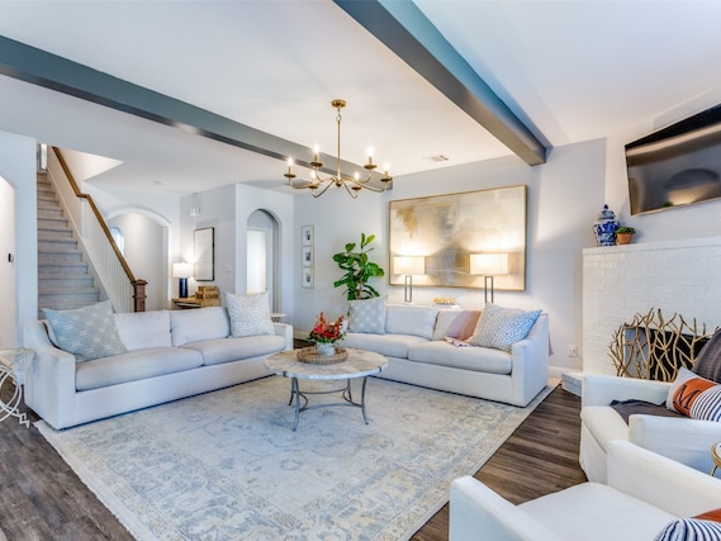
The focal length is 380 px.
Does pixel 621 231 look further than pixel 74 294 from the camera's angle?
No

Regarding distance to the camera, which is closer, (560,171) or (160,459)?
(160,459)

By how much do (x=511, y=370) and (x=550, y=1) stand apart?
9.23 feet

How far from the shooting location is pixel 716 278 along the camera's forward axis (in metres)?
2.96

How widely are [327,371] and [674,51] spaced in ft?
10.6

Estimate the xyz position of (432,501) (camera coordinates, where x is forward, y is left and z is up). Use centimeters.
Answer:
(204, -38, -123)

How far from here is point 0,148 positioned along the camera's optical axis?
388cm

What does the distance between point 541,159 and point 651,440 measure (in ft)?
11.5

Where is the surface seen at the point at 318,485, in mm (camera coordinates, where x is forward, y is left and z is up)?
(2156, 239, -1222)

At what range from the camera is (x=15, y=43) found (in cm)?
236

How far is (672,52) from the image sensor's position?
257cm

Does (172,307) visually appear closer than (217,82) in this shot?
No

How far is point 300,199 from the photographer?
23.3 ft

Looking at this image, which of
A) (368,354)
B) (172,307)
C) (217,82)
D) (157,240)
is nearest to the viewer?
(217,82)

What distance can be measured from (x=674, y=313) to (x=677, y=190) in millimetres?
1074

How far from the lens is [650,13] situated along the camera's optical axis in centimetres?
215

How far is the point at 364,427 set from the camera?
2.97 metres

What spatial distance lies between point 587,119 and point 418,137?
1.59 metres

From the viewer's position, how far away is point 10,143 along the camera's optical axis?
3.93 m

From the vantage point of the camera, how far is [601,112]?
350 cm

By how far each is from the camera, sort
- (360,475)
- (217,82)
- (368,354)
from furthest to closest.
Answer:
(368,354)
(217,82)
(360,475)

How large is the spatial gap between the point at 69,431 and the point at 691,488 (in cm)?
364

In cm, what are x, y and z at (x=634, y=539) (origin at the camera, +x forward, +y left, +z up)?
(114, -81, -79)
